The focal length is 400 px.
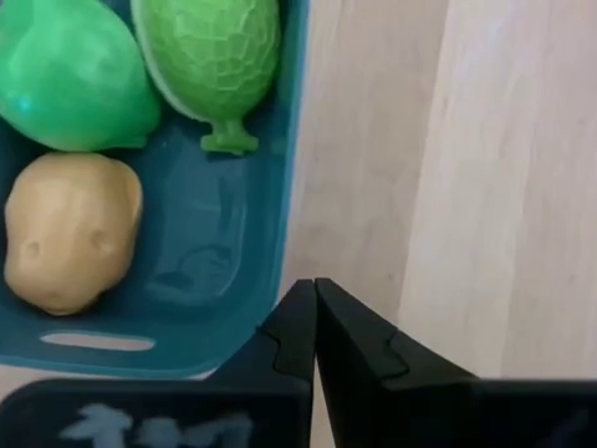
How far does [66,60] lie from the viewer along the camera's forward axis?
11.1 cm

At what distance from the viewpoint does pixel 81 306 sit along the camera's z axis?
0.13m

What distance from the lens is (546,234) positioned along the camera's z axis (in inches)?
6.84

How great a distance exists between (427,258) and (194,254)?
9.4cm

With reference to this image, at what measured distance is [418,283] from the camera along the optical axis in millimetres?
166

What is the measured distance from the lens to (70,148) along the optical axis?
0.412 feet

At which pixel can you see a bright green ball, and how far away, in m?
(66, 69), 0.111 m

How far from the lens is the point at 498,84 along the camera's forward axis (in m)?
0.18

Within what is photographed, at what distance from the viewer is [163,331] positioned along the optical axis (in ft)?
0.47

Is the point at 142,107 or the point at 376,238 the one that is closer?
the point at 142,107

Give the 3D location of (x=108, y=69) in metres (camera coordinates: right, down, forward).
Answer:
(-0.058, -0.047, 0.118)

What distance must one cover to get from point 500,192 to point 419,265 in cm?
4.7

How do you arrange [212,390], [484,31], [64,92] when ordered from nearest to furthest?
[212,390] < [64,92] < [484,31]

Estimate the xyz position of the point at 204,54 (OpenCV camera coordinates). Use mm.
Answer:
(-30, -53, 124)

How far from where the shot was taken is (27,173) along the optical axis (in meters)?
0.12

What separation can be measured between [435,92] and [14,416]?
18.0cm

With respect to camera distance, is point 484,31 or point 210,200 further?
point 484,31

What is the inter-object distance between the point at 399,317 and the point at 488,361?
40 mm
